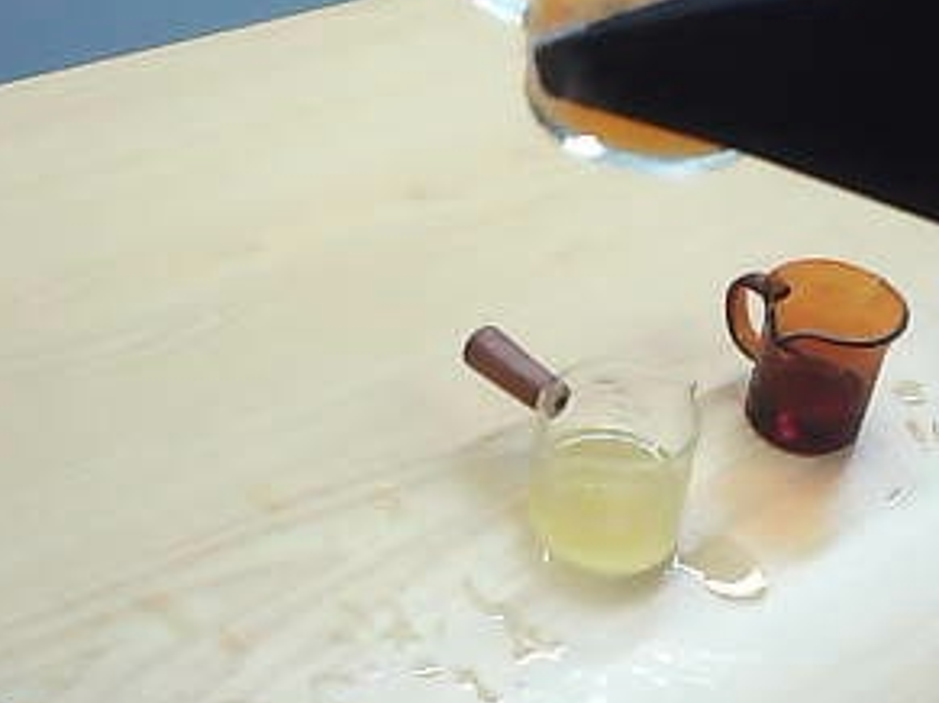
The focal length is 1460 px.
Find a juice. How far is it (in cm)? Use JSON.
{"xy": [605, 491], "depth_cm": 53.5}
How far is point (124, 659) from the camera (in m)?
0.490
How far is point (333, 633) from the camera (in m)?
0.507
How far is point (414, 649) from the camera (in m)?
0.505
